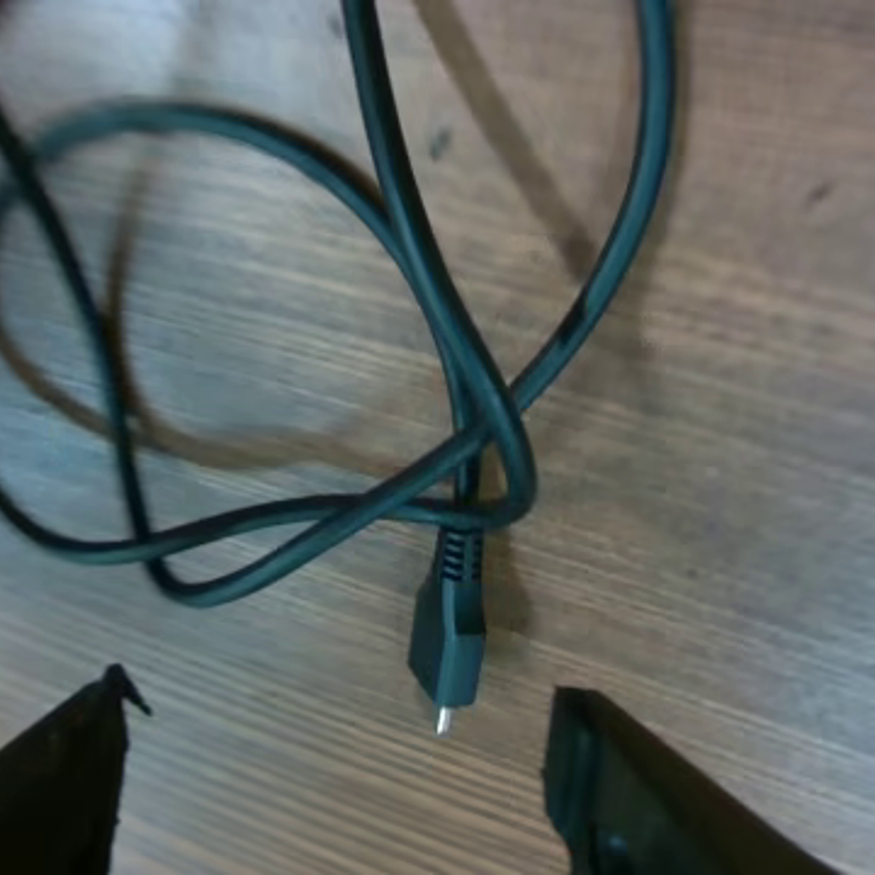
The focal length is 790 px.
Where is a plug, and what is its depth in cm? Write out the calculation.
Location: (448, 603)
Endpoints: (413, 628), (483, 635)
Apparent size = √((483 - 413)² + (635 - 628)²) = 70 px
True size ≈ 1.7 cm
Distance = focal length · true size / apparent size = 790 · 1.7 / 70 = 19.2 cm
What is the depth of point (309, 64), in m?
0.148
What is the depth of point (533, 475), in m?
0.163
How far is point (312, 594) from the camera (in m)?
0.207
